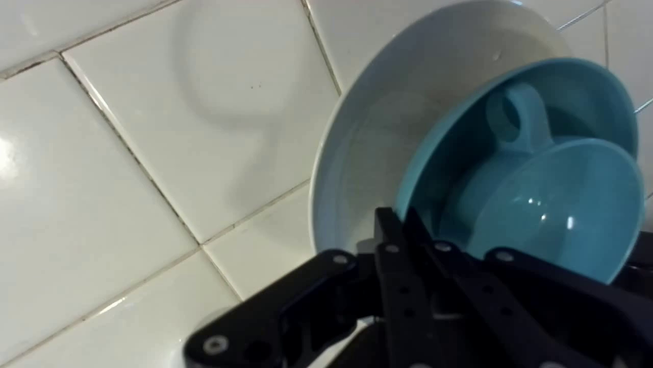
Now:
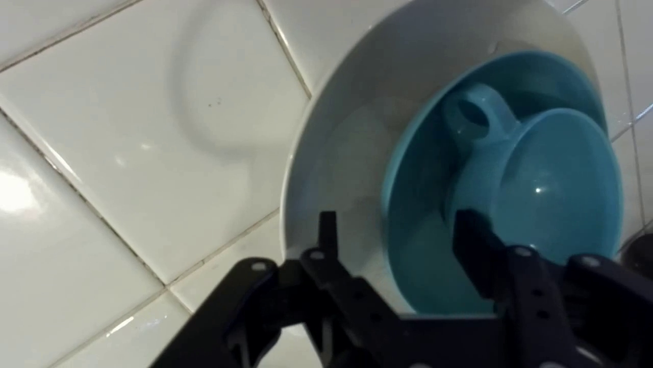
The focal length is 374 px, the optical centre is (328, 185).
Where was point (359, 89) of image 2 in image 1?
[382, 83]
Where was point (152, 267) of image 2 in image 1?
[190, 227]
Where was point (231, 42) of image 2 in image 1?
[275, 33]
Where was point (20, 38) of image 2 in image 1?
[99, 17]
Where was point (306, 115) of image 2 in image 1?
[338, 103]
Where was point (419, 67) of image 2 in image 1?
[433, 67]
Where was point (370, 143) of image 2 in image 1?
[386, 131]
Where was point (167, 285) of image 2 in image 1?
[201, 244]
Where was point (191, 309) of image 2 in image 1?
[219, 268]
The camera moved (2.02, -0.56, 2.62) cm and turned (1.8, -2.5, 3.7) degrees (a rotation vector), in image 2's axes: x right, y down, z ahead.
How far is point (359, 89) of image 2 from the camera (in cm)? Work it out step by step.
Same point in image 1: (382, 83)
Lens distortion: small
With the camera's turn undone = (382, 83) rotated by (-1.8, 2.5, -3.7) degrees = (392, 91)
Shift in x = 392 - 359 = 33 px
Pixels from centre = 392 - 328 = 64 px
Depth = (focal length * move right - pixels from centre * move ahead) / shift = (374 * 2.02 - 64 * 2.62) / 33 = (755.48 - 167.68) / 33 = 587.8 / 33 = 17.8 cm
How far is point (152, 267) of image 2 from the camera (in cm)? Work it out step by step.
Same point in image 1: (190, 227)
Lens distortion: small
With the camera's turn undone = (190, 227) rotated by (-1.8, 2.5, -3.7) degrees = (211, 246)
Shift in x = 211 - 152 = 59 px
Pixels from centre = 211 - 328 = -117 px
Depth = (focal length * move right - pixels from centre * move ahead) / shift = (374 * 2.02 - (-117) * 2.62) / 59 = (755.48 - (-306.54)) / 59 = 1062.02 / 59 = 18.0 cm
